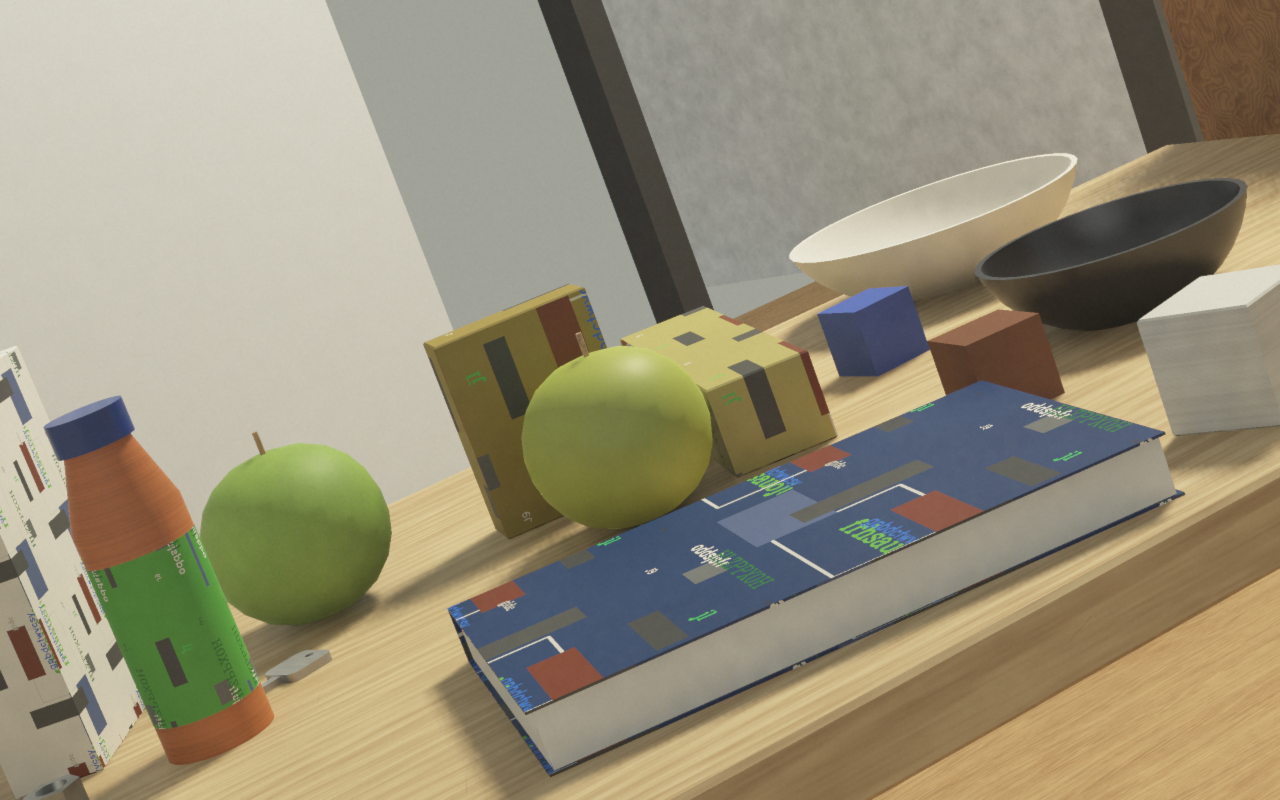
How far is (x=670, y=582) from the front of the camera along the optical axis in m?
0.740

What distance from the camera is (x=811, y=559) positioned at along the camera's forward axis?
708mm

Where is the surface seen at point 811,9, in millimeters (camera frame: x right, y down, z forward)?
(454, -1034, 5863)

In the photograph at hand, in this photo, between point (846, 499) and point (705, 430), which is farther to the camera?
point (705, 430)

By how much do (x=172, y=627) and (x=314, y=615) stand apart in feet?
0.436

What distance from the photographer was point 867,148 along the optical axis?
19.411 ft

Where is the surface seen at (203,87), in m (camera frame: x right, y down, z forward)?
(-0.647, -0.464, 3.285)

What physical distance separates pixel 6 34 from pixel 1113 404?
8.607 feet

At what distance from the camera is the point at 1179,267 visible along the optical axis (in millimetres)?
912

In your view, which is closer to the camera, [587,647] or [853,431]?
[587,647]

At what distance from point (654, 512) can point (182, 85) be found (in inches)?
99.37

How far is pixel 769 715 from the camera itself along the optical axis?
0.653 m

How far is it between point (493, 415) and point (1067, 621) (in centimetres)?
35.6

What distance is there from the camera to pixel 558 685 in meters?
0.678

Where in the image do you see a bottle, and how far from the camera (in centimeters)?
(157, 587), 80.2 centimeters

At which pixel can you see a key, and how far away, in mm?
(296, 668), 877 mm

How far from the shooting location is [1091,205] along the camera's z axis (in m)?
1.224

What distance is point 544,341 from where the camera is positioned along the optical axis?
37.94 inches

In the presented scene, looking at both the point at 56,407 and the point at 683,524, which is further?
the point at 56,407
